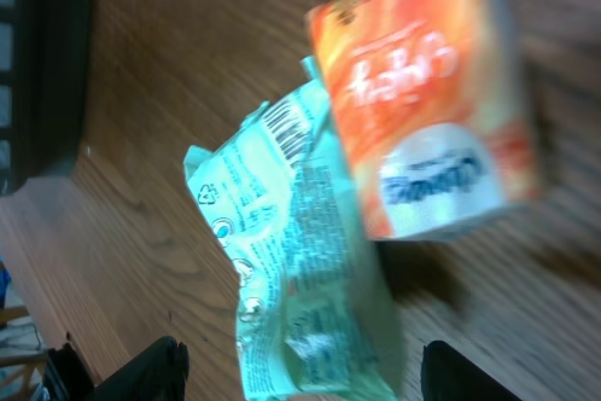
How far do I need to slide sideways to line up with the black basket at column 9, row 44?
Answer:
Roughly 18.0cm left for the black basket at column 9, row 44.
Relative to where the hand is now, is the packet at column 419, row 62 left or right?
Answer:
My answer: right.
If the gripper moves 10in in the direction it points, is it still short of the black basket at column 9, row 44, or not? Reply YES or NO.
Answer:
NO.
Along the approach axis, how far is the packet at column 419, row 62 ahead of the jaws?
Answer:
Approx. 3.7cm.
